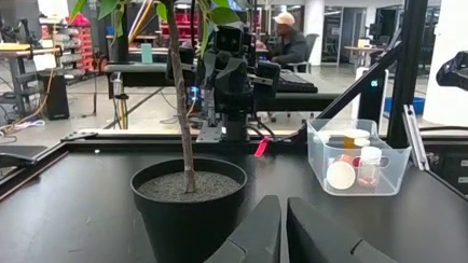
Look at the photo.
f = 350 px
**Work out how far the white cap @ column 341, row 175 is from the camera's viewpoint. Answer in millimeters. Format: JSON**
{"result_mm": 573}

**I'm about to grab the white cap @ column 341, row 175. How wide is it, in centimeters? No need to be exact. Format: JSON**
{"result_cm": 5}

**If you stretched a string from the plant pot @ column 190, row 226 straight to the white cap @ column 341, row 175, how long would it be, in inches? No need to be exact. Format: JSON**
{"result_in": 12}

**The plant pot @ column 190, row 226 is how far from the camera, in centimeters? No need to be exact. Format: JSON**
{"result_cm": 35}

